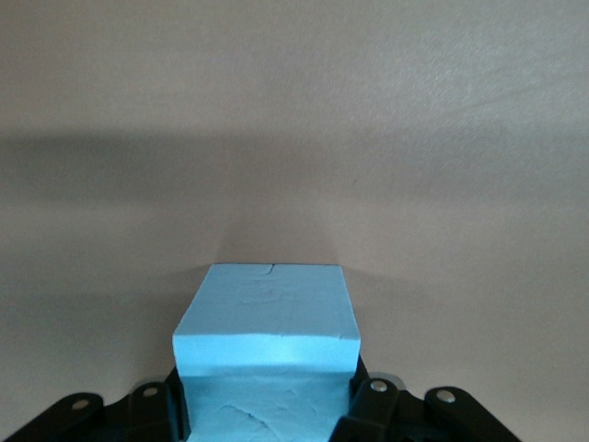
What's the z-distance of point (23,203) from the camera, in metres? 0.160 metres
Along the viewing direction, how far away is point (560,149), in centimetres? 15.4 centimetres
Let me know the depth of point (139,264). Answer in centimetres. 16.4 centimetres
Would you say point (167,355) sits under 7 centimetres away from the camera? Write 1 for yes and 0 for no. 0
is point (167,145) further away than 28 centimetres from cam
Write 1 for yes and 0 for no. 0
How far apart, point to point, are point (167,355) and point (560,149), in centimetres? 20.7 centimetres
